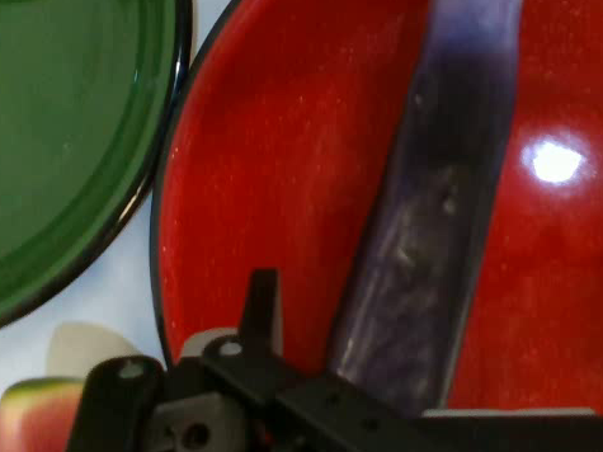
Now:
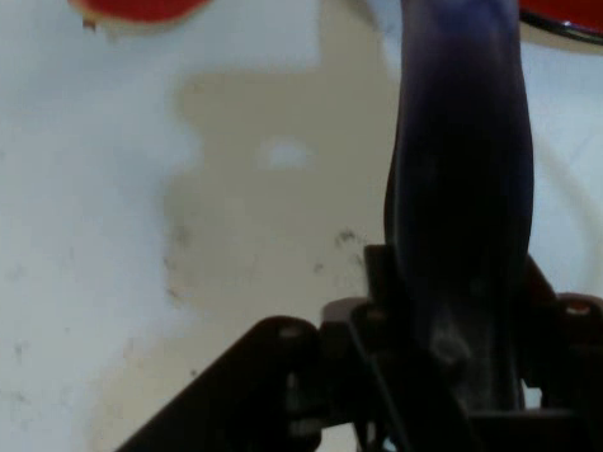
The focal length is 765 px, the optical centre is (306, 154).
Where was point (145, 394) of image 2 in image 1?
out of view
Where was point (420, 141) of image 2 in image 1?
moved
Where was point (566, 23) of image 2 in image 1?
out of view
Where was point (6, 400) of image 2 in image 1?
out of view
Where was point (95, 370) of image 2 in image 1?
out of view
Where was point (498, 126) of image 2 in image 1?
moved
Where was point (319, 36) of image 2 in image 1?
out of view
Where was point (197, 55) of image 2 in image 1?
out of view
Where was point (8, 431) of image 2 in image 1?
out of view
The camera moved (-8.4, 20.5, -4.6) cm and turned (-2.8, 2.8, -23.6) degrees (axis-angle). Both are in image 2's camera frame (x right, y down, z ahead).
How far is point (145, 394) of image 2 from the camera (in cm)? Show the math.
Same point in image 1: out of view, so can't triangulate
Depth by eye: about 33.6 cm
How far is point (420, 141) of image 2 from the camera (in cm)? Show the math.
Same point in image 1: it moved, so can't triangulate
Depth by eye: about 15.5 cm
